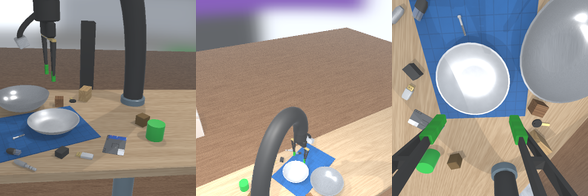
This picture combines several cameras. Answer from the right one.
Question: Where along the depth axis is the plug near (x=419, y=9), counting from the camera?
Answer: 172 millimetres.

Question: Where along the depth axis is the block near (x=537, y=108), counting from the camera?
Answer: 234 millimetres.

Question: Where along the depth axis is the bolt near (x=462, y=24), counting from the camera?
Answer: 187 millimetres.

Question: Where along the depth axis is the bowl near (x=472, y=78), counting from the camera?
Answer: 228 millimetres.

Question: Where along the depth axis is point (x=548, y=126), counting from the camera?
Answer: 287 millimetres.

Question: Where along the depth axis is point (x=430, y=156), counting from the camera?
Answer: 307 millimetres.

